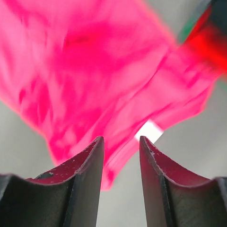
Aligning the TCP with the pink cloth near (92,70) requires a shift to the left.
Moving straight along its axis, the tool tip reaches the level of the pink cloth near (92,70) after 0.136 m.
